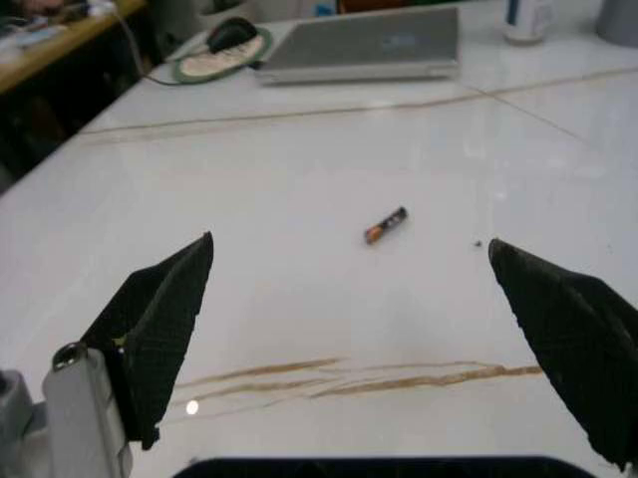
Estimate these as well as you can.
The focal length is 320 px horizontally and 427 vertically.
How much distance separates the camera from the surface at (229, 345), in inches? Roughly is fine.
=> 10 in
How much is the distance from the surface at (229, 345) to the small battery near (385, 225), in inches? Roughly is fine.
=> 6 in
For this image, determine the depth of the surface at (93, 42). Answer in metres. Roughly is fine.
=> 1.26 m
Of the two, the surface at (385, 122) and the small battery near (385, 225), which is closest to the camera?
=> The small battery near (385, 225)
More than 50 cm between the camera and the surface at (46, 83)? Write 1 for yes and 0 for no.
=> 1
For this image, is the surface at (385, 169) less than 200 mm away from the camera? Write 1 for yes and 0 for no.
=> 0
